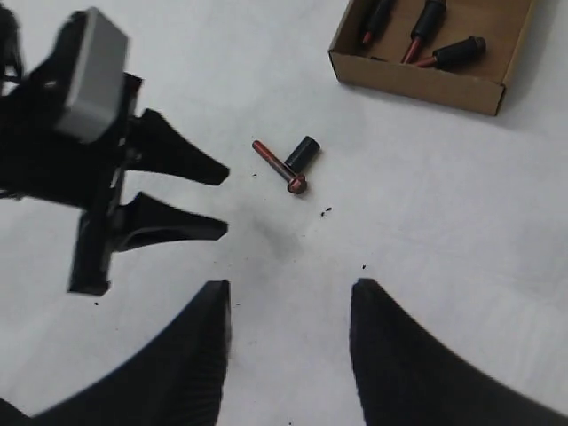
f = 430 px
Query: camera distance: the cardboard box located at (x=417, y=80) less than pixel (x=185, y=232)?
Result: no
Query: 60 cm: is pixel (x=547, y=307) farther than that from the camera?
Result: no
